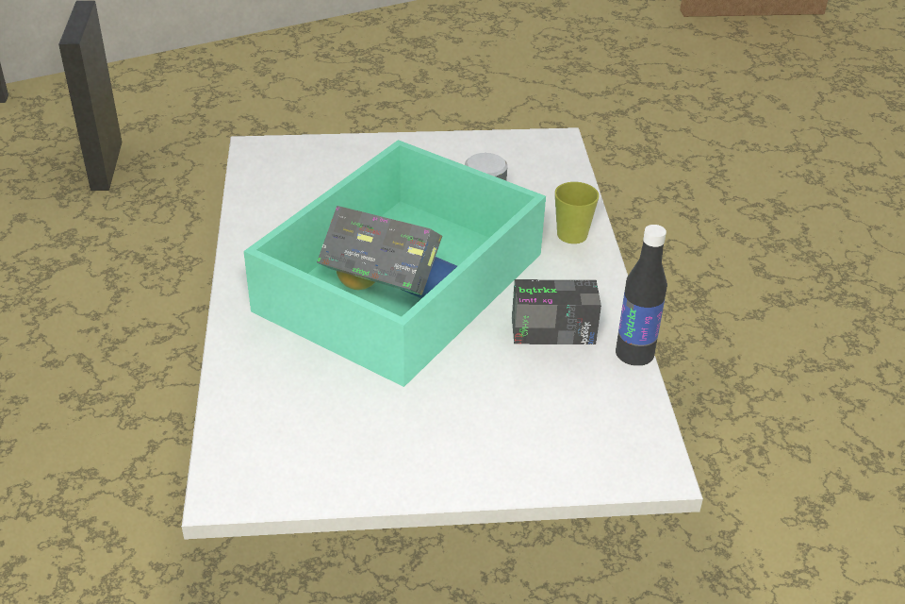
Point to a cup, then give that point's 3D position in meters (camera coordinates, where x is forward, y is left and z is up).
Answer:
(575,210), at (1.890, -0.207, 0.153)

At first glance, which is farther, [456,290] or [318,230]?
[318,230]

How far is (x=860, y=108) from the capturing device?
3776mm

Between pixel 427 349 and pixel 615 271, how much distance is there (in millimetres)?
394

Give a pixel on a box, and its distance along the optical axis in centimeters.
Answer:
[380, 249], 171.0 centimeters

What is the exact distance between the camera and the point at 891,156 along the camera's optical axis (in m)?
3.542

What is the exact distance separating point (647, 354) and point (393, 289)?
1.396 ft

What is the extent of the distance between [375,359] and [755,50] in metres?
2.890

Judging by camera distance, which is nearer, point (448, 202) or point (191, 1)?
point (448, 202)

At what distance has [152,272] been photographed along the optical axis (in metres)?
3.000

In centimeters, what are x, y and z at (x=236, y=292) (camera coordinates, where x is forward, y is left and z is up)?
(182.2, 35.1, 1.6)

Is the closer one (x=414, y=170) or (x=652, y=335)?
(x=652, y=335)

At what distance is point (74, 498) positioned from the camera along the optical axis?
2393mm

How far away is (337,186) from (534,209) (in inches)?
12.86

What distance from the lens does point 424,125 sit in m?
3.620

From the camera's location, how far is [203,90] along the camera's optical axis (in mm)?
3767

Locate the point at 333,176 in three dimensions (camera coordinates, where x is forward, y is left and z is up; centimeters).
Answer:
(209.3, 22.2, 23.5)

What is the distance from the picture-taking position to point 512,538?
2.338 metres

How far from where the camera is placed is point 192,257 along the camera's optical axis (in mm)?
3056
